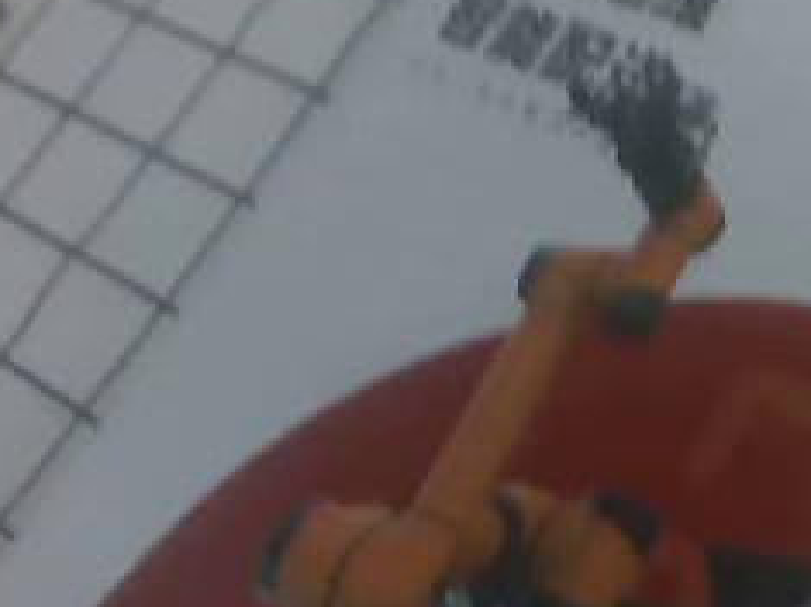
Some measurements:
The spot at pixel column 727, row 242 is 3.9 cm above the table.
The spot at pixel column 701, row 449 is 3.9 cm above the table.
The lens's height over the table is 39.8 cm.
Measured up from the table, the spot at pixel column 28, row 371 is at 0.0 cm.
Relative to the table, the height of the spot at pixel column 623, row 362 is 4.0 cm.
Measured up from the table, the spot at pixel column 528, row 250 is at 4.1 cm.
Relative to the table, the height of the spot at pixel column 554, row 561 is 4.0 cm.
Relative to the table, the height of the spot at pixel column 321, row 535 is 4.3 cm.
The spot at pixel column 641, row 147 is 4.0 cm above the table.
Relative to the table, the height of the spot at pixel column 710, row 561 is 3.9 cm.
